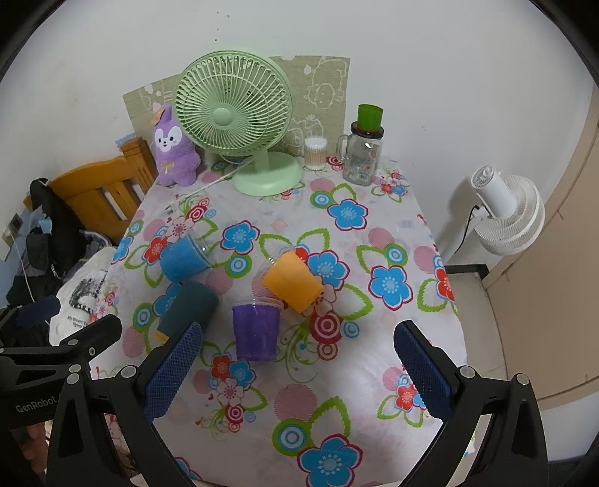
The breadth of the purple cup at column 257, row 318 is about 6 cm.
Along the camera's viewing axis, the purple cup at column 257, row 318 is 28 cm out.
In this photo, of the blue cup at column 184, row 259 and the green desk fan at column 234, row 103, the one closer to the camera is the green desk fan.
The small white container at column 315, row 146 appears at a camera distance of 50 cm.
